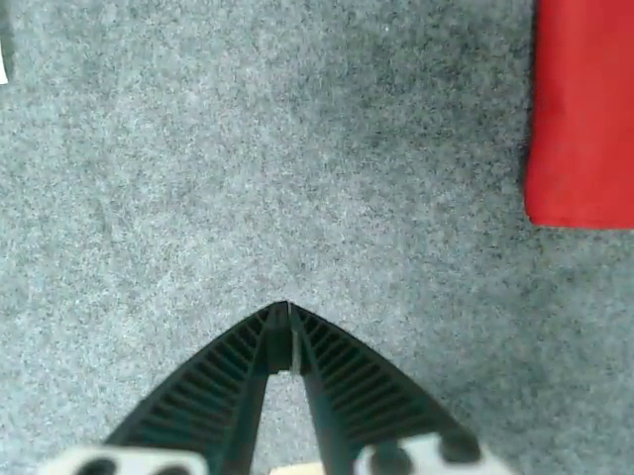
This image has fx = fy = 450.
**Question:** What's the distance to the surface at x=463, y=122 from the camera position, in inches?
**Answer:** 7.8

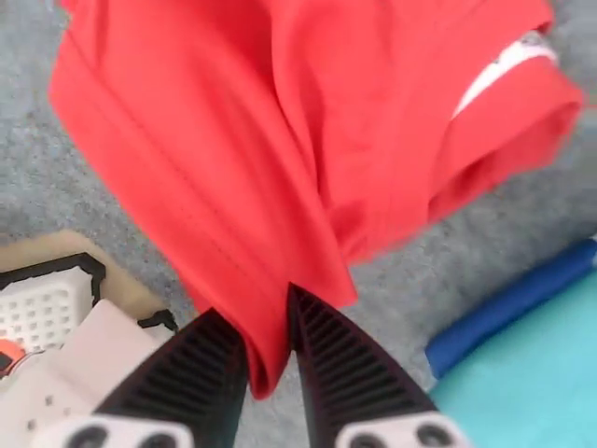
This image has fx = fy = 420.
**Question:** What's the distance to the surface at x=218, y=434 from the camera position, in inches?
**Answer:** 3.3

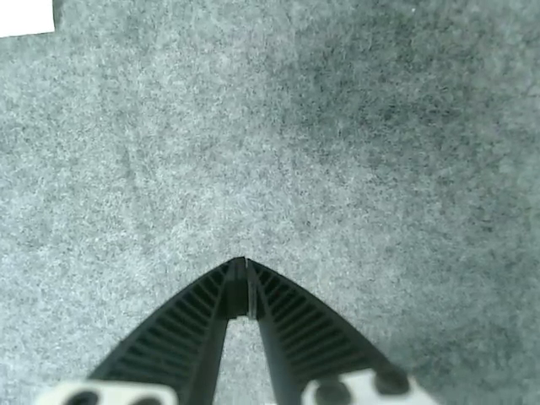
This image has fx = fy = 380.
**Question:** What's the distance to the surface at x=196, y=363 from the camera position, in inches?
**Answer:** 3.2

